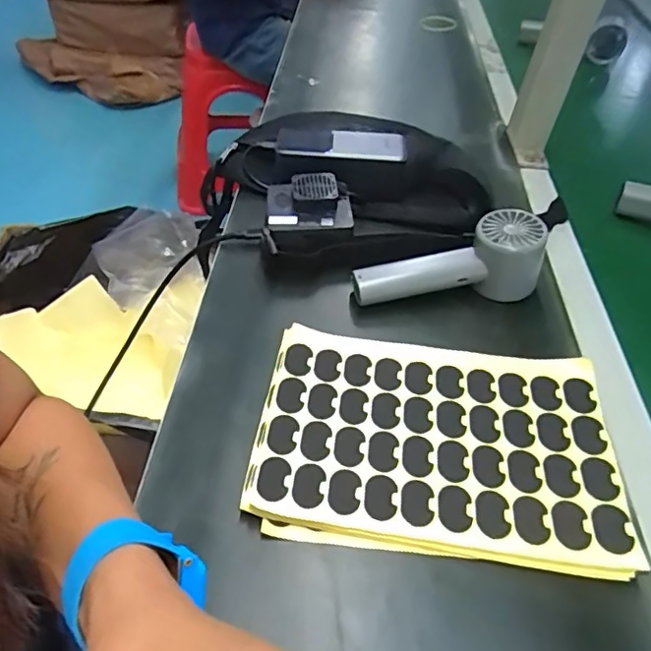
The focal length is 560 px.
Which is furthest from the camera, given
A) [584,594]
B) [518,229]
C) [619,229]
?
[619,229]

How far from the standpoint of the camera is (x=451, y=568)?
1.064 ft

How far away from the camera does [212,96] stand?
62.92 inches

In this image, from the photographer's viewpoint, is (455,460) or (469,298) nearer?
(455,460)

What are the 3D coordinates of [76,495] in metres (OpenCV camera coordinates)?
(-0.113, 0.077, 0.249)

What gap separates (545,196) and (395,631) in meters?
0.482

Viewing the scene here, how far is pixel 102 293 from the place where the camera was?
2.949 feet

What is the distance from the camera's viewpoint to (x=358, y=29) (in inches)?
40.01

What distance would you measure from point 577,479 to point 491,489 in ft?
0.180

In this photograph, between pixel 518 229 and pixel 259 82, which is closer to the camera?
pixel 518 229

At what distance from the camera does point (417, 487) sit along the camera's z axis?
34.9 centimetres

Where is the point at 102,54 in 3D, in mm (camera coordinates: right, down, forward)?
(-918, -1115, 2258)

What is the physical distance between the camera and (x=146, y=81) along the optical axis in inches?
90.17

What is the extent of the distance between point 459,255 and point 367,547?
25.6 centimetres

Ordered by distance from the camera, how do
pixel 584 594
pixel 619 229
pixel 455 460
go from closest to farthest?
pixel 584 594 → pixel 455 460 → pixel 619 229

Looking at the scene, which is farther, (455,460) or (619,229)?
(619,229)

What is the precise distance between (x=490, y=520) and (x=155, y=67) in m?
2.424

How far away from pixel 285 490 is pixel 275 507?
0.014m

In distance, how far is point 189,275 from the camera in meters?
0.871

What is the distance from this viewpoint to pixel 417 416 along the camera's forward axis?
0.389 meters

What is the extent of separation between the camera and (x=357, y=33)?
1.024m

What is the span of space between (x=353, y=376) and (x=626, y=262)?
415 mm

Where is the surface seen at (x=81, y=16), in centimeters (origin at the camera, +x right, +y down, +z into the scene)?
(-98.2, -124.1, 219.6)
